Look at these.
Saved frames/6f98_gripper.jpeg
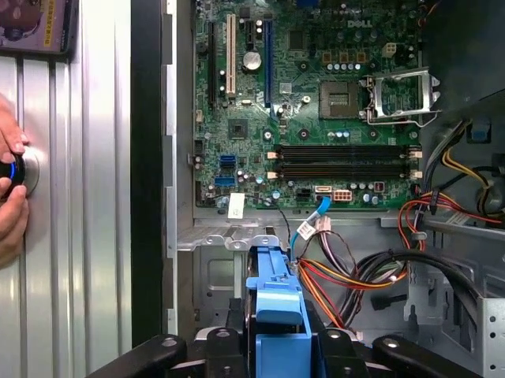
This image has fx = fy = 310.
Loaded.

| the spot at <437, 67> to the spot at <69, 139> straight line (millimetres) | 417 |
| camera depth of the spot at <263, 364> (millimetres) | 112 |
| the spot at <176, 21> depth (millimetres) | 195 |
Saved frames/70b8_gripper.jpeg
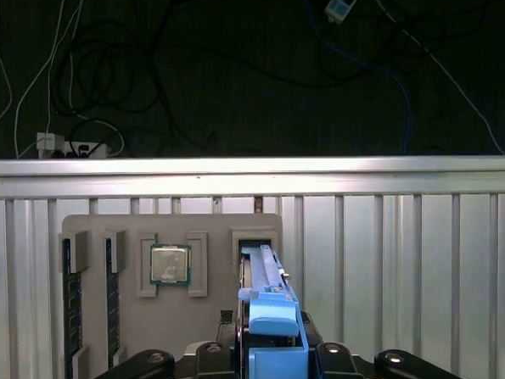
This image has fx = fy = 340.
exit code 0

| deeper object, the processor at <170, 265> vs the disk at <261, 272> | processor |
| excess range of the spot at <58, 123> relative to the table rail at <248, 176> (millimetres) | 817 |
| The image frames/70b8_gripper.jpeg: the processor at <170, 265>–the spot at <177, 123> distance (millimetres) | 919 |
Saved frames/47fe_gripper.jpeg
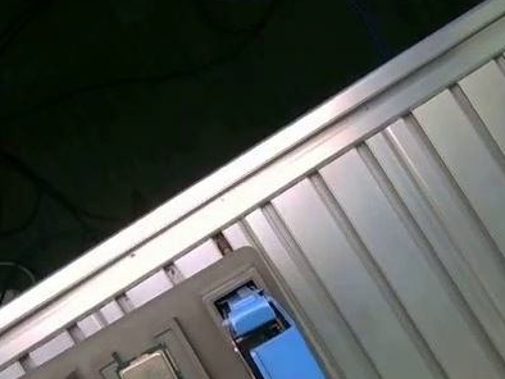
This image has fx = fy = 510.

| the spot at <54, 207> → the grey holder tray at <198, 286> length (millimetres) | 932 |
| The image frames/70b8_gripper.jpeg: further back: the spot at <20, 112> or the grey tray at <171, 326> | spot at <20, 112> |
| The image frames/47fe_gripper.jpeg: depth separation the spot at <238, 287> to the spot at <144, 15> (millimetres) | 913 |
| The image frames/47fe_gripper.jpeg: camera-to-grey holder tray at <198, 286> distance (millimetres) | 341 |
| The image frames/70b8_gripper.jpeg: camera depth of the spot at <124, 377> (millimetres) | 92 |
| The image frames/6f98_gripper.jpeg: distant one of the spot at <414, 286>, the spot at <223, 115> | spot at <223, 115> |
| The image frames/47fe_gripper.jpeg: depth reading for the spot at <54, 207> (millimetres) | 1167 |
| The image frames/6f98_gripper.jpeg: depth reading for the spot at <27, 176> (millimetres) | 363 |
